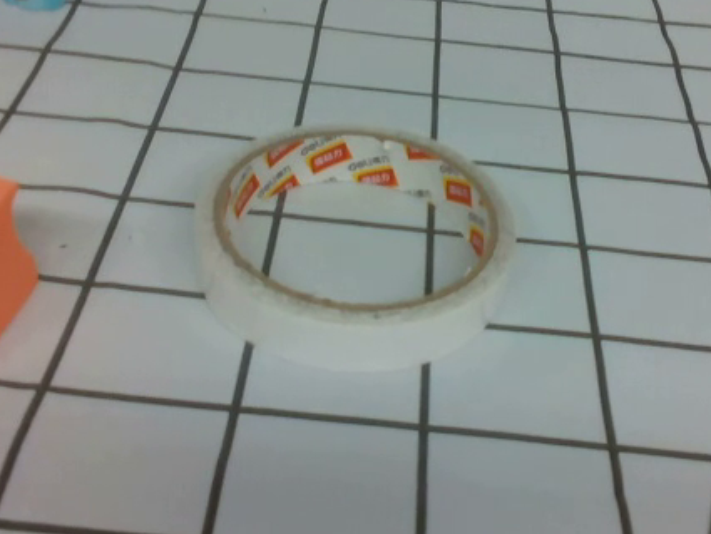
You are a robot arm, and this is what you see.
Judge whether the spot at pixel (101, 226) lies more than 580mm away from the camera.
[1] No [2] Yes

[1] No

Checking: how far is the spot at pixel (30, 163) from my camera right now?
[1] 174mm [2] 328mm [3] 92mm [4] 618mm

[2] 328mm

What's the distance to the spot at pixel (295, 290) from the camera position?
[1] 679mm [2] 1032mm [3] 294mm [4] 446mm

[3] 294mm

